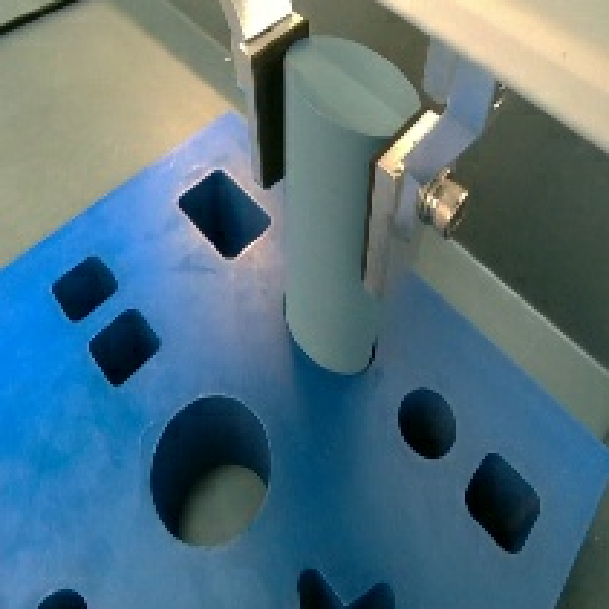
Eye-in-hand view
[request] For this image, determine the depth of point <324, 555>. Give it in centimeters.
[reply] 14.9
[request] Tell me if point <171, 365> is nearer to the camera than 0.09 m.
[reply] no
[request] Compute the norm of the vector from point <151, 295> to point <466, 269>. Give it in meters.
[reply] 0.183
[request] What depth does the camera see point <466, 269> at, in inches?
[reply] 10.8
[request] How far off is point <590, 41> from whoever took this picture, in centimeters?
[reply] 6.3
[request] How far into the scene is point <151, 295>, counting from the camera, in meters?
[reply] 0.198
